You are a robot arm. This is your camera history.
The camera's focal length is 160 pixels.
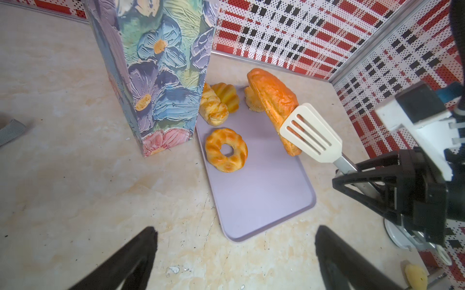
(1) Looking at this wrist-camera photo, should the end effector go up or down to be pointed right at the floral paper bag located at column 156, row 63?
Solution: Up
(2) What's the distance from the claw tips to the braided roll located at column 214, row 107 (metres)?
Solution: 0.337 m
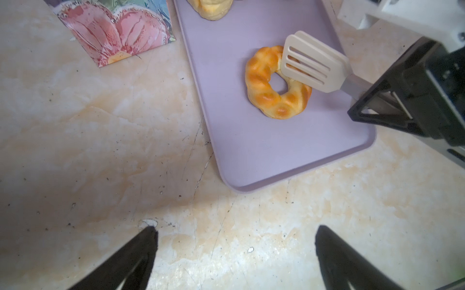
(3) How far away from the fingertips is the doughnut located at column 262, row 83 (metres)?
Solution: 0.187 m
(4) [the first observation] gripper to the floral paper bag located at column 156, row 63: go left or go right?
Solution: Left
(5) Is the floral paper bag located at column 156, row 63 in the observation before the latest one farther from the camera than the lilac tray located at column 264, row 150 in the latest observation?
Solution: Nope
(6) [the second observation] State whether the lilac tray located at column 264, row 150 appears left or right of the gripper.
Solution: Right
